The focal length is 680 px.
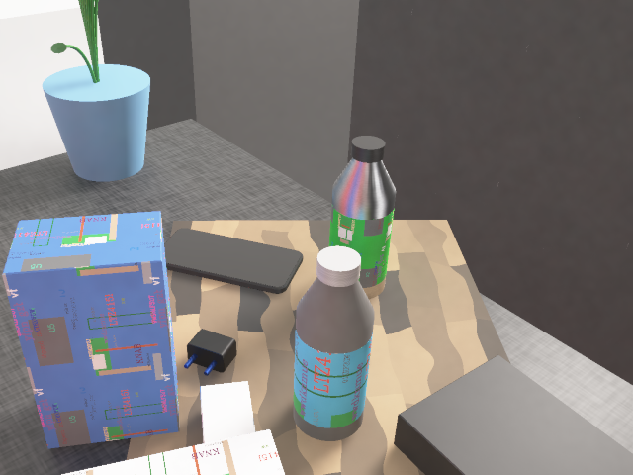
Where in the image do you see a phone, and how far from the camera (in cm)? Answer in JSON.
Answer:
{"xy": [231, 260], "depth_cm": 69.9}

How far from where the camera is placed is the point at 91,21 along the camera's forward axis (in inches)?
30.69

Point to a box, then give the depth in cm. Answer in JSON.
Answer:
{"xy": [95, 326], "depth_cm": 44.9}

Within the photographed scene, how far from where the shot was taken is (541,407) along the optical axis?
51.1 centimetres

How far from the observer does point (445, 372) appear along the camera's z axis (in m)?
0.586

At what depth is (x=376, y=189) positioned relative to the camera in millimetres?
607

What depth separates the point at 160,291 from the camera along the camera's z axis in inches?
17.49

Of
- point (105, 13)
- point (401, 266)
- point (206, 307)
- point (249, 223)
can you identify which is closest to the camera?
point (206, 307)

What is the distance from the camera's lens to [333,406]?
497 millimetres

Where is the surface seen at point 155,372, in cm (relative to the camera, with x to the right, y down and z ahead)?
(-11.5, 9.6, 48.2)

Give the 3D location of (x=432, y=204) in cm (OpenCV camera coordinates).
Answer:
(20.5, -5.9, 119.3)

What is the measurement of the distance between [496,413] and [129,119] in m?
0.545

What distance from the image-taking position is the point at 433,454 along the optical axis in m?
0.479

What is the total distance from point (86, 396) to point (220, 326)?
0.543ft

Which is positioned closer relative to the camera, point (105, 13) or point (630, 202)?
point (630, 202)

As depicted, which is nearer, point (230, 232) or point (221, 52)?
point (230, 232)

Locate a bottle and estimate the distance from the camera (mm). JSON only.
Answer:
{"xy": [332, 348], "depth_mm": 467}

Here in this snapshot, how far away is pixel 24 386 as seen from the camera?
557 millimetres

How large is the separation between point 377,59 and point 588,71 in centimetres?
39.3

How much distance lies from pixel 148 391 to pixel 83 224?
129 millimetres
